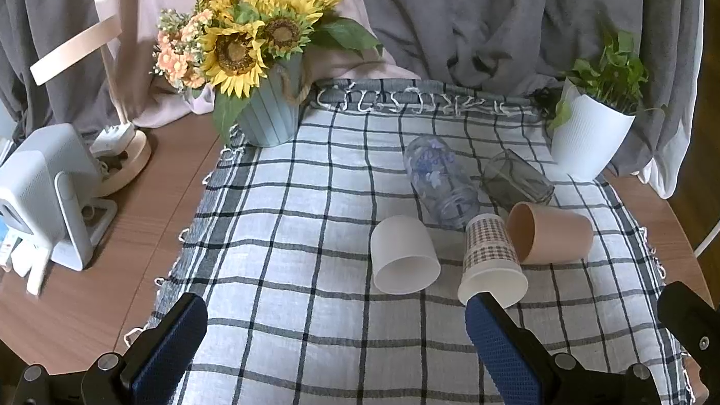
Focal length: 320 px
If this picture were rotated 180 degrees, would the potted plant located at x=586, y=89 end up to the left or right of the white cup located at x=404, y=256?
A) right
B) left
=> B
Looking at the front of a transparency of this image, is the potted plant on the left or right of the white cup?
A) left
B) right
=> B
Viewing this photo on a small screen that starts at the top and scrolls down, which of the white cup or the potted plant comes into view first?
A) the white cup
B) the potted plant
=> B
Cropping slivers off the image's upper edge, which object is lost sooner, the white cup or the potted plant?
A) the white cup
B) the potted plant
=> B
